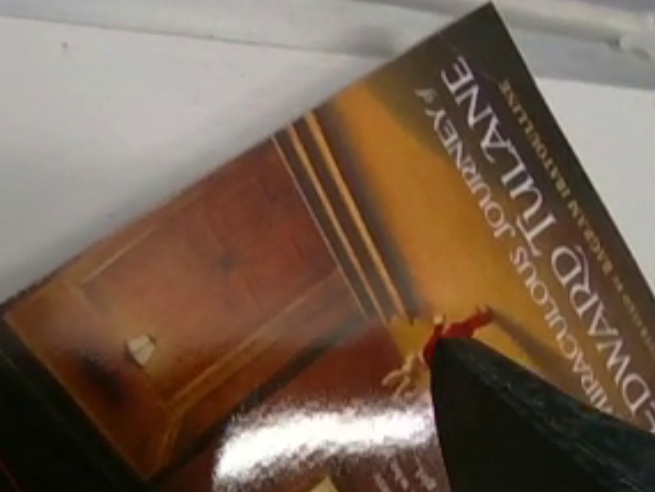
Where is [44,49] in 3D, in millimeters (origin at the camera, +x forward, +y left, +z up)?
(183, 59, 41)

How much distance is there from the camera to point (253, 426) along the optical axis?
7.26 inches

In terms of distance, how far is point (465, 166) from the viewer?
22.0 cm

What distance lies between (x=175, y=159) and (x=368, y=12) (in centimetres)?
6.7

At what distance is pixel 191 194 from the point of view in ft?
0.61

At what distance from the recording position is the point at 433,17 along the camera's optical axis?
23.8 cm

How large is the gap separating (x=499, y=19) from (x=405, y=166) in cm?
4.9

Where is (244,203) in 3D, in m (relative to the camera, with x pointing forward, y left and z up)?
(0.191, 0.018, 0.009)

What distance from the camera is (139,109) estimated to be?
19.2 centimetres

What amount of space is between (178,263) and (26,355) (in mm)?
36

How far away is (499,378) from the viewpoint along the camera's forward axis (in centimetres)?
12.5

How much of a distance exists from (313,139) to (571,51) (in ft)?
0.33

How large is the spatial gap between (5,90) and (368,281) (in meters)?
0.09

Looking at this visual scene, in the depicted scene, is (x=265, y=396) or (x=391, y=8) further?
(x=391, y=8)

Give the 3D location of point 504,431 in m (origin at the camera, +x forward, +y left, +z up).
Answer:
(0.120, -0.023, -0.024)

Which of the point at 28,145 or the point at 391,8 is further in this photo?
the point at 391,8

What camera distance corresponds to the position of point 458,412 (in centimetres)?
14.1

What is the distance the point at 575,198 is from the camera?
0.23 m

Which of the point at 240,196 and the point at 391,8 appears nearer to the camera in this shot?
the point at 240,196

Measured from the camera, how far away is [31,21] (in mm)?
182
